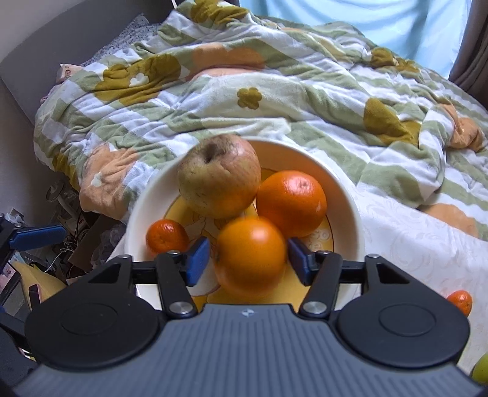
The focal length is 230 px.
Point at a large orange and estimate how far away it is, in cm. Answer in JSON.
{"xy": [250, 253], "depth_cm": 11.4}
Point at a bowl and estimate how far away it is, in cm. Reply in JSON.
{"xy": [350, 201], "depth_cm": 17.3}
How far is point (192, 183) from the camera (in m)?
0.16
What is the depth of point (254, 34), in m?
0.59
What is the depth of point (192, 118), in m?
0.55
